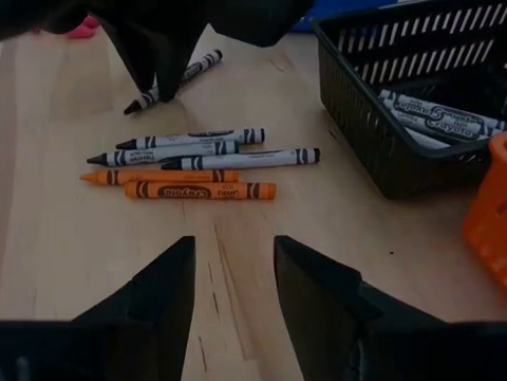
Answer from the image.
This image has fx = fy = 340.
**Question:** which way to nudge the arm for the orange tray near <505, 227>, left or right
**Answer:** right

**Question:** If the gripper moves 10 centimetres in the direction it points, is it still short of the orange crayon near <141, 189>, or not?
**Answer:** no

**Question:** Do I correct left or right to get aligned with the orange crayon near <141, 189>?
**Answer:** left

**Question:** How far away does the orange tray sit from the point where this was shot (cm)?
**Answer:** 13.5 centimetres

